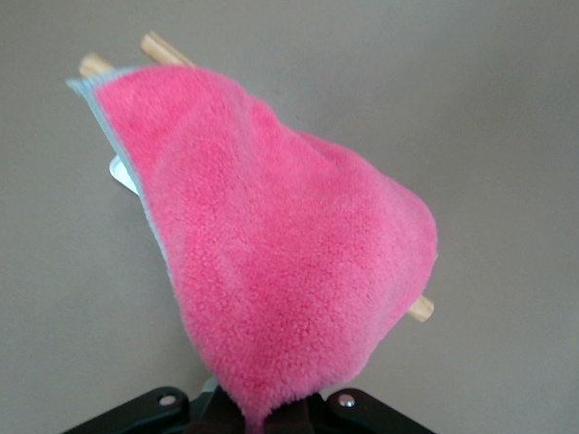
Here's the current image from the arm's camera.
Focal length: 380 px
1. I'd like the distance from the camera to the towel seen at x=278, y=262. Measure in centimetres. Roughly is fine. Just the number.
13
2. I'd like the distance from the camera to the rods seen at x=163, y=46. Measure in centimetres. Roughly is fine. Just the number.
23
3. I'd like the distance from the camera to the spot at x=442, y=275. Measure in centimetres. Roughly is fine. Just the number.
37
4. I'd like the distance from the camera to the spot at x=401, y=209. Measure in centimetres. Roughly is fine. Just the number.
17
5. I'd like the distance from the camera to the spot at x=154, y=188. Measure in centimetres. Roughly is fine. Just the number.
14
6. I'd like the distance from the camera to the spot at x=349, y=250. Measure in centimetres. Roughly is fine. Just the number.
14
